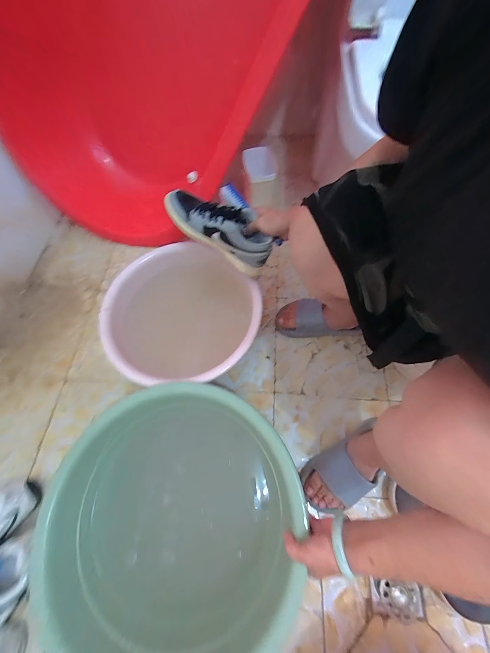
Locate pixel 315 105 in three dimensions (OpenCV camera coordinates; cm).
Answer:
(25.3, -79.8, 87.1)

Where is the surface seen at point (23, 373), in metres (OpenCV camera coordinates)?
(-0.613, 0.131, 0.667)

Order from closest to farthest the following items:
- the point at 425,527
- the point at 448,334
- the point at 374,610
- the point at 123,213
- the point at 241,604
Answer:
the point at 425,527 → the point at 448,334 → the point at 241,604 → the point at 374,610 → the point at 123,213

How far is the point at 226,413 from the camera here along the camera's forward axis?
582 millimetres

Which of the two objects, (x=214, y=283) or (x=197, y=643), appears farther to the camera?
(x=214, y=283)

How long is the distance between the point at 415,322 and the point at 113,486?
2.091 feet

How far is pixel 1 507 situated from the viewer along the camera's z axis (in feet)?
1.591

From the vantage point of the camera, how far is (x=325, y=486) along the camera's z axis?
1.728ft

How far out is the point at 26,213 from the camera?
2.433ft

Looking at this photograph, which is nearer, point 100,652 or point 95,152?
point 100,652

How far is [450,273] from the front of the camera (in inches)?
13.21

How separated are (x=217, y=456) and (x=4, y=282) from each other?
31.81 inches

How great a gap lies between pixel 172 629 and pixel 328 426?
45.2 centimetres

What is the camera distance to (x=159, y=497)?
0.509m

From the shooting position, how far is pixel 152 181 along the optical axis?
2.822 ft

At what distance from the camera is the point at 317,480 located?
0.535 meters

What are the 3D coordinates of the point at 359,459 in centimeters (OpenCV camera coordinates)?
(24.3, 28.3, 51.4)

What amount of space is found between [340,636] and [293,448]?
0.322m

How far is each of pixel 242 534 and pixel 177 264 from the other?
2.097ft

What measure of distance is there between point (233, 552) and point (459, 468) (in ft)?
1.512

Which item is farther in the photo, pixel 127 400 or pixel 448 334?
pixel 127 400

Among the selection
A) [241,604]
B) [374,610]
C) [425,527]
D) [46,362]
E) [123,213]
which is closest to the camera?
[425,527]

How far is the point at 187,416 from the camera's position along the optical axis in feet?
1.868
